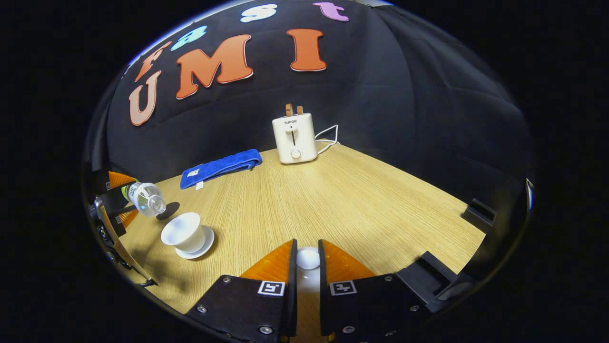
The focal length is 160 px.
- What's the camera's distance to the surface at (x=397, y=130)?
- Roughly 62.6 cm.
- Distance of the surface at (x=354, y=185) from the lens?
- That's 30.8 cm.
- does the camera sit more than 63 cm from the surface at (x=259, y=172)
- no
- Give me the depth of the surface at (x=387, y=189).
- Roughly 26.8 cm.
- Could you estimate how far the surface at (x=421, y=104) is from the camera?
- Its depth is about 49.5 cm.
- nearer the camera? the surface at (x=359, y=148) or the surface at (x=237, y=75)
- That's the surface at (x=237, y=75).
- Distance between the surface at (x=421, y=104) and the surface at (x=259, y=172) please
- 81.2 cm or so.
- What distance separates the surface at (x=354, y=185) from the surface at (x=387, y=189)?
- About 7.1 cm.
